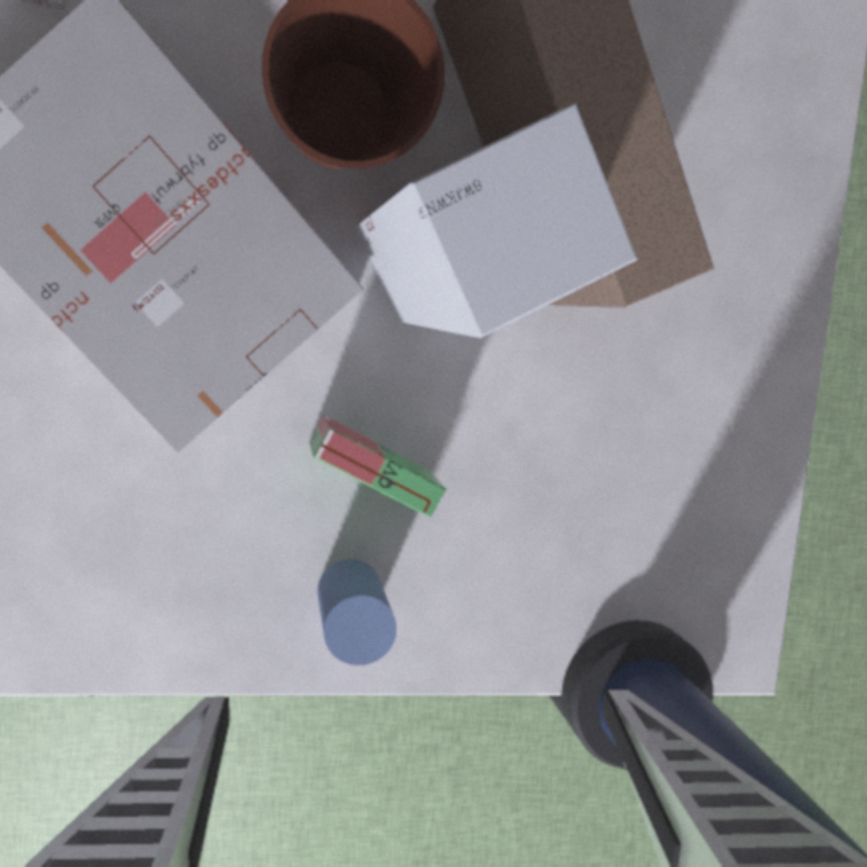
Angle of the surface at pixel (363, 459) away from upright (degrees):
89 degrees
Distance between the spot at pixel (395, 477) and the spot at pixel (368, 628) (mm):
79 millimeters
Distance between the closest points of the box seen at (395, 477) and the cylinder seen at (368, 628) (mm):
48 millimeters
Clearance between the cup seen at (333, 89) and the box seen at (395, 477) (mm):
126 millimeters
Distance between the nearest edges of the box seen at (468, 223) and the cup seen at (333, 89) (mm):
17 millimeters
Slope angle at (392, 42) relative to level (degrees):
81 degrees
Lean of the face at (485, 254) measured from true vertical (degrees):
90 degrees
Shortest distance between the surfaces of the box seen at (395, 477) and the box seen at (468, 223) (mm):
66 millimeters
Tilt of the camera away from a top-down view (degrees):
15 degrees
